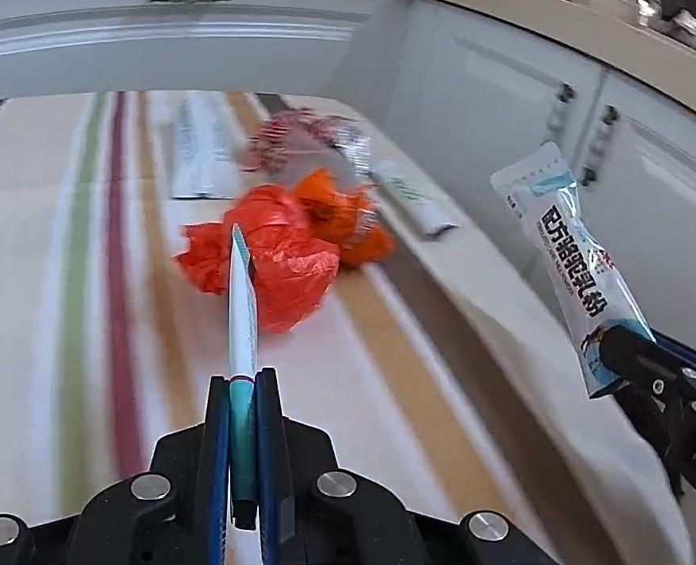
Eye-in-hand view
Along the camera's viewing axis, the spot at [267, 51] is 69.8 centimeters out.
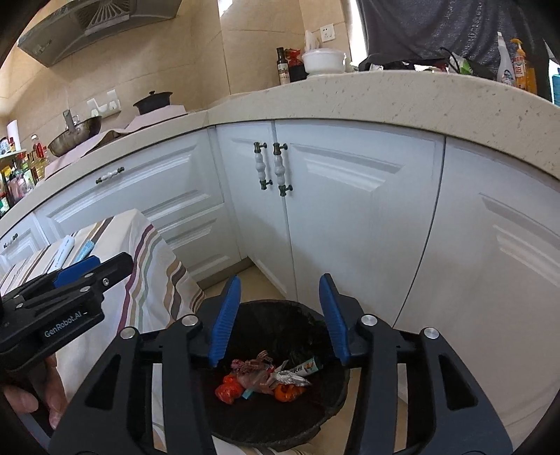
Along the camera's viewing axis, the spot at [339, 253] is 41.4 centimeters out.
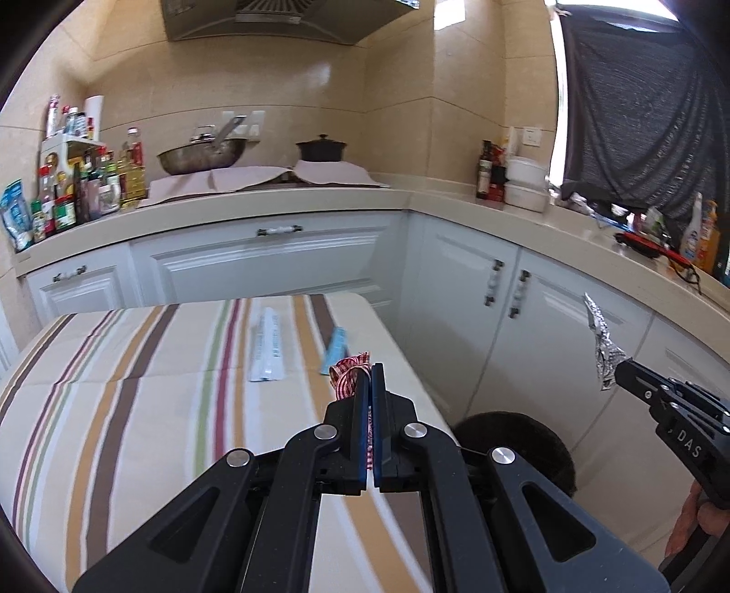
Along the camera's viewing axis, the spot at [332, 168] is 81.9 centimeters out.
